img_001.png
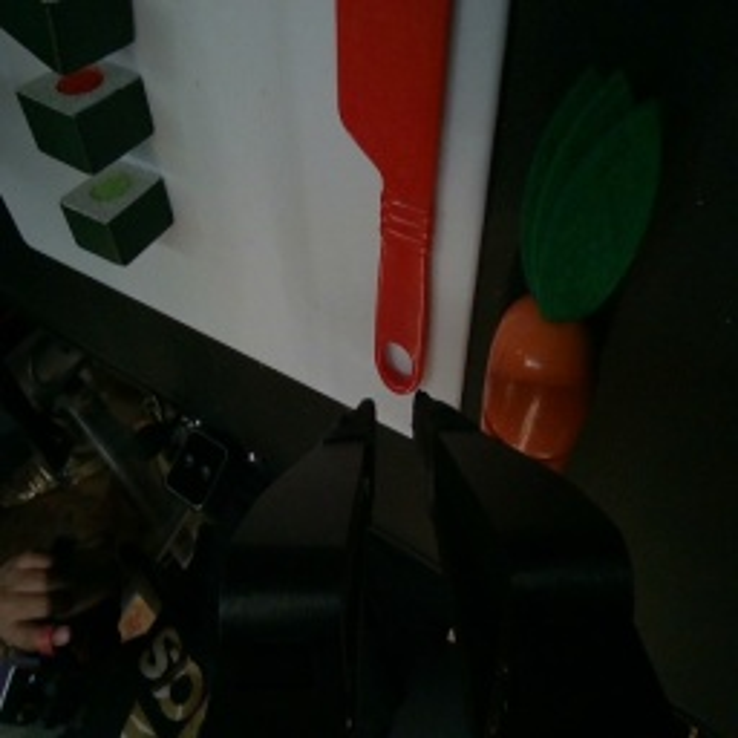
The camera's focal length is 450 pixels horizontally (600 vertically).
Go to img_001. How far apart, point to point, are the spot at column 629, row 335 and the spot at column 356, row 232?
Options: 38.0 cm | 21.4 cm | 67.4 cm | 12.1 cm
12.1 cm
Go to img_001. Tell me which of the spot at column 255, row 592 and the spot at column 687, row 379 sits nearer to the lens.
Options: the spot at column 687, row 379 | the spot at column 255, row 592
the spot at column 255, row 592
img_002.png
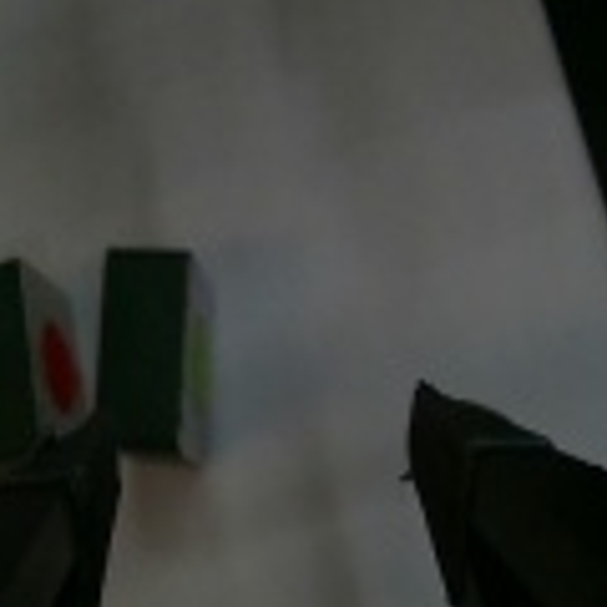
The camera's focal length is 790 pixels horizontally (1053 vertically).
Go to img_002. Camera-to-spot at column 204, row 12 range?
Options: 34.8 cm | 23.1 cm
23.1 cm
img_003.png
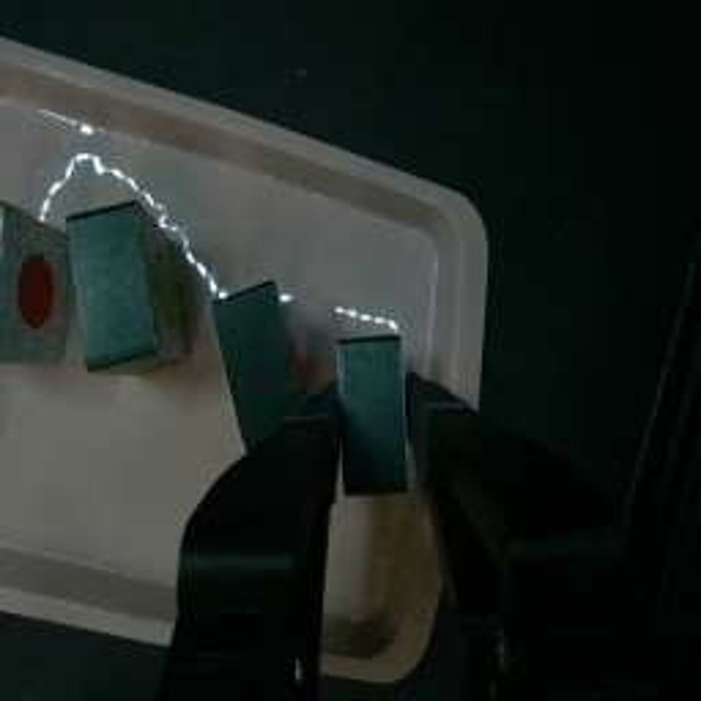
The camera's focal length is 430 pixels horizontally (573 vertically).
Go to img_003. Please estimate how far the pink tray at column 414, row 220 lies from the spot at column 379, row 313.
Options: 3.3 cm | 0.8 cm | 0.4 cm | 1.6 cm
3.3 cm
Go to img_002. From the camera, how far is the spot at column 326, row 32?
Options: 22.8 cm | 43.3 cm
22.8 cm
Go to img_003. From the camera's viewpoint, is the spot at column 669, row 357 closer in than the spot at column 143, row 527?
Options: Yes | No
No
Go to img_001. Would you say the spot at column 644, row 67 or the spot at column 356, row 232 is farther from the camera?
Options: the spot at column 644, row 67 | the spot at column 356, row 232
the spot at column 356, row 232
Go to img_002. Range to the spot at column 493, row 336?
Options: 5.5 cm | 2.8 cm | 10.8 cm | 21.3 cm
21.3 cm
